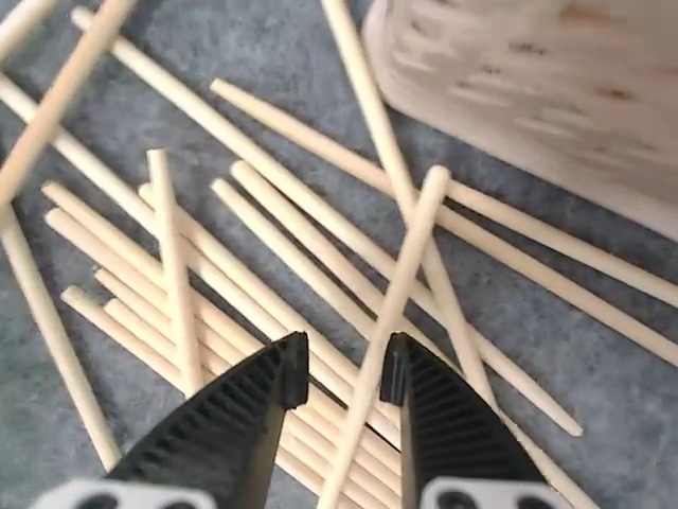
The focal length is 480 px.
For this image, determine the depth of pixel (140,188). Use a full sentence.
Relative to the camera, pixel (140,188) sits at a depth of 13.8 centimeters.
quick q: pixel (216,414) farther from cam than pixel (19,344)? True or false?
false
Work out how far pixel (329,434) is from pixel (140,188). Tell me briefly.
Straight-line distance, pixel (329,434) to pixel (140,188): 9.4 centimeters.
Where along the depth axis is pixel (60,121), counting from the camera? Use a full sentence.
The camera is separated from pixel (60,121) by 13.6 centimeters.
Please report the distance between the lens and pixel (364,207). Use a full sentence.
The camera's distance to pixel (364,207) comes out to 14.1 centimeters.
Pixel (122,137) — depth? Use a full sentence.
In this image, the depth of pixel (122,137) is roughly 13.7 centimeters.
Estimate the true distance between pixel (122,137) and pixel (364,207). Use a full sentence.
Between pixel (122,137) and pixel (364,207), the distance is 7.2 centimeters.
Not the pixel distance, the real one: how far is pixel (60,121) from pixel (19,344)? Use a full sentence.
Taking depth into account, pixel (60,121) and pixel (19,344) are 7.1 centimeters apart.
